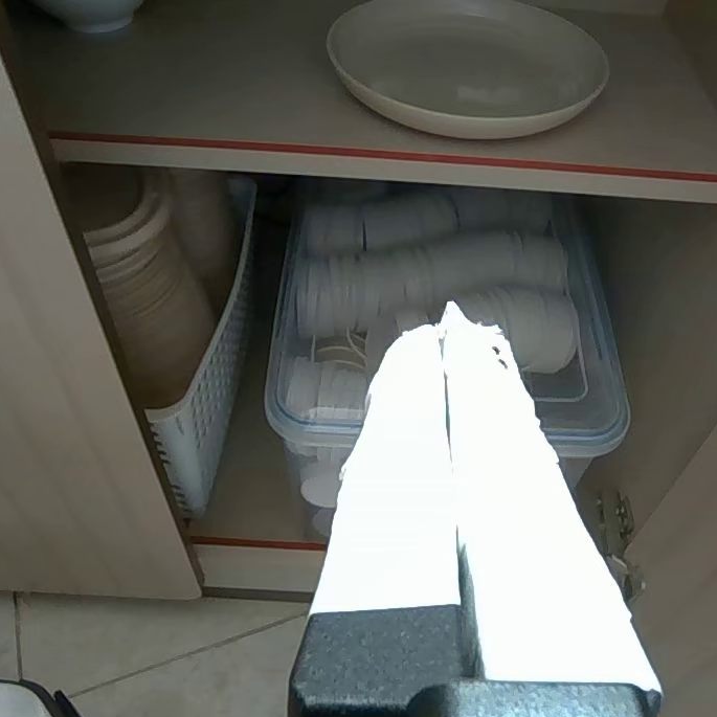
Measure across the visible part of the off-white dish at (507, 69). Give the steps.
True span ≈ 19.7 cm
Endpoints: (335, 69), (608, 69)
Apparent span = 608 - 335 = 273 px
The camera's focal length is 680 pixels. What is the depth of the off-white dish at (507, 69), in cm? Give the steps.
Depth = focal length · true span / apparent span = 680 · 19.7 / 273 = 49.1 cm
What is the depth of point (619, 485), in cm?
63.7
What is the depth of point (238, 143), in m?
0.429
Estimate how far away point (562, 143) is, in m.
0.450
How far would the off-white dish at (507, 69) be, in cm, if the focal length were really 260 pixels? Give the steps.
Depth = focal length · true span / apparent span = 260 · 19.7 / 273 = 18.8 cm
